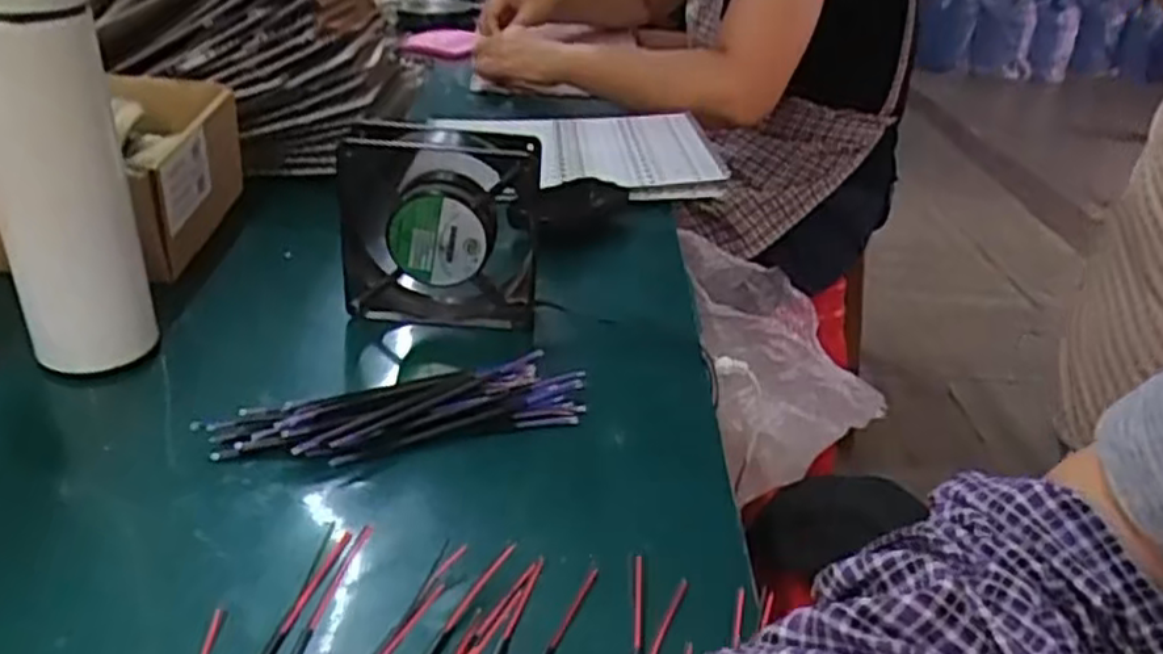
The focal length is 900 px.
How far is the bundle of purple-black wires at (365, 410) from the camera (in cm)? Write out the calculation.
Edges: (213, 448), (584, 382)
Actual span ≈ 20.8 cm
Span in the image = √((584 - 213)² + (448 - 382)²) = 377 px
Distance = focal length × actual span / span in the image = 900 × 20.8 / 377 = 49.7 cm
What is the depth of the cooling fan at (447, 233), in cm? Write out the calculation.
Edges: (436, 127), (436, 326)
Actual span ≈ 12.9 cm
Span in the image = 326 - 127 = 199 px
Distance = focal length × actual span / span in the image = 900 × 12.9 / 199 = 58.3 cm
